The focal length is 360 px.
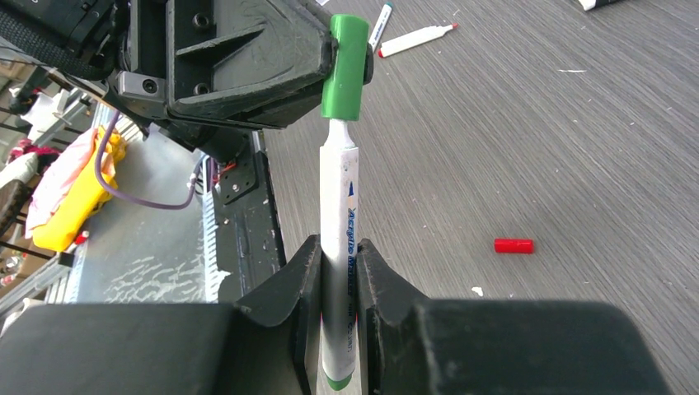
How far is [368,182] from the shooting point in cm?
42.7

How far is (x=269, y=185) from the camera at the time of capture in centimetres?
52.0

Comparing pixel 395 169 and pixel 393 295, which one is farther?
pixel 395 169

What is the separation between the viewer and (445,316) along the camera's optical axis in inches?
1.30

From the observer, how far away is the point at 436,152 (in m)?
0.395

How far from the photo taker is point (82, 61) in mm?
206

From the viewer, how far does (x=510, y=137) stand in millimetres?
358

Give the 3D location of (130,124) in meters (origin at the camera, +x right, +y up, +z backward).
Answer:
(-0.542, 0.196, -0.893)

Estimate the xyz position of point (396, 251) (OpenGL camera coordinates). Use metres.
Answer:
(0.053, -0.051, -0.371)

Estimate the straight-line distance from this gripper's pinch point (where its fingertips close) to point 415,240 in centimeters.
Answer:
22.9

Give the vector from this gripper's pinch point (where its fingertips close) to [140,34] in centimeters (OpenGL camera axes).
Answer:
(-8.5, 9.0, -0.2)

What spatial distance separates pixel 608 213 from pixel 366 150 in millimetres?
260

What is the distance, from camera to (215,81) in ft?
0.498

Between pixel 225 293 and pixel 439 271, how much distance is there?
0.284 m

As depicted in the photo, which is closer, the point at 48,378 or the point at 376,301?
the point at 48,378

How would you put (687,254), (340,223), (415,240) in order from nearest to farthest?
(340,223) → (687,254) → (415,240)

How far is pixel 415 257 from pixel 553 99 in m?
0.209

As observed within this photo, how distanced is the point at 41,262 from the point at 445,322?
290.4 cm

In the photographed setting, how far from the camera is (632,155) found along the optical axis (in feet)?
0.967

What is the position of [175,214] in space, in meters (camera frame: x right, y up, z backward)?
(-0.291, -0.021, -0.611)

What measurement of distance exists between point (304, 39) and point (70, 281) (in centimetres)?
83.3

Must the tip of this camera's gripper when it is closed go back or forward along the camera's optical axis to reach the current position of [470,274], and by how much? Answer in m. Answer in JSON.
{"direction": "forward", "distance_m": 0.173}

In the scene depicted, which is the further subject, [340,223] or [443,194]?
[443,194]

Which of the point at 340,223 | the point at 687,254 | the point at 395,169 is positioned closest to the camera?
the point at 340,223

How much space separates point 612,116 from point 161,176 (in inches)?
28.21

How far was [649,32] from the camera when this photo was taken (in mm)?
330

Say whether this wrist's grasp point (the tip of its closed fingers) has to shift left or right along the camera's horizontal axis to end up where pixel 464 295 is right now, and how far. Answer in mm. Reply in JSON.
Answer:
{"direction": "right", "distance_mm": 110}
